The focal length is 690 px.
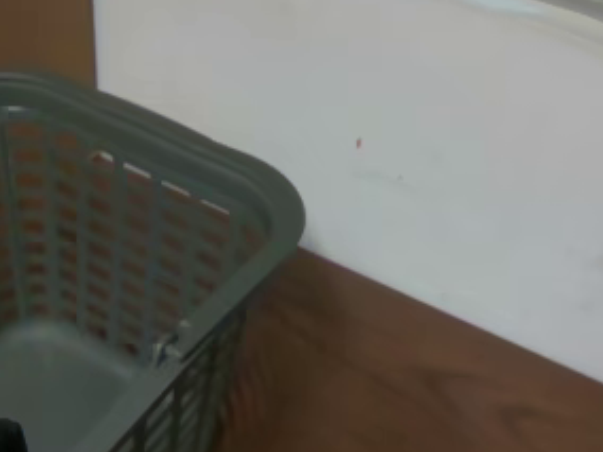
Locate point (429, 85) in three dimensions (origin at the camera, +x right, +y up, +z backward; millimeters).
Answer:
(124, 135, -655)

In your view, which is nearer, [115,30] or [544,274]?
[544,274]

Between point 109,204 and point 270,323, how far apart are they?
242 mm

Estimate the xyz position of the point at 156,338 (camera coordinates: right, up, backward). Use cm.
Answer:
(-12.6, -9.8, -61.6)

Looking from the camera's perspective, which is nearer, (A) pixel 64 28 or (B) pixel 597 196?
(B) pixel 597 196

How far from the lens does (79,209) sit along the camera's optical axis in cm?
58.4

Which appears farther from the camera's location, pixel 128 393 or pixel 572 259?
pixel 572 259

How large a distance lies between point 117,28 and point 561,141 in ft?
1.666

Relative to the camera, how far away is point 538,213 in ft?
2.198

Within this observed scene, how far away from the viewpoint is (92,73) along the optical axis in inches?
33.02

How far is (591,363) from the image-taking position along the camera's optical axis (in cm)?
73.7

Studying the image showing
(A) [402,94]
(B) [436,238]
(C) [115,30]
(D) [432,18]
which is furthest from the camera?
(C) [115,30]

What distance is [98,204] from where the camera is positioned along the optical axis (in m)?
0.589

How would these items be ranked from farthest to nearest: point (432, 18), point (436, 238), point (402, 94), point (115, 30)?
point (115, 30)
point (436, 238)
point (402, 94)
point (432, 18)

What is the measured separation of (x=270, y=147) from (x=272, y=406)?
0.291 m

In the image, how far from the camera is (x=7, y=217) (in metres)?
0.604

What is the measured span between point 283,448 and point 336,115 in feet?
1.104

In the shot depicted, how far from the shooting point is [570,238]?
2.193ft

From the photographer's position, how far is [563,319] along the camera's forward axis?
2.376 ft

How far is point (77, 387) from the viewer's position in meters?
0.649

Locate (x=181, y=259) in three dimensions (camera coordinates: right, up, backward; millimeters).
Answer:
(-92, -26, -548)

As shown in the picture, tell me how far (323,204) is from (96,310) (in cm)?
27.8

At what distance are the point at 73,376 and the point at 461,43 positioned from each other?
471mm
